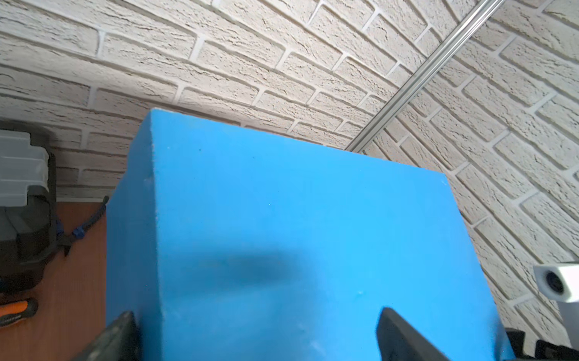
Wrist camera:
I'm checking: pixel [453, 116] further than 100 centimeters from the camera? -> no
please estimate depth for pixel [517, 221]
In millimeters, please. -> approximately 635 millimeters
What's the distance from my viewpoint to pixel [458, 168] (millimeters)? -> approximately 710 millimeters
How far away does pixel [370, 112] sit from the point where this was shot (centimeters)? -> approximately 80.3 centimeters
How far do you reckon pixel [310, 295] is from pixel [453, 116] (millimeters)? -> approximately 756 millimeters
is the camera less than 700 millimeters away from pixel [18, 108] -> yes
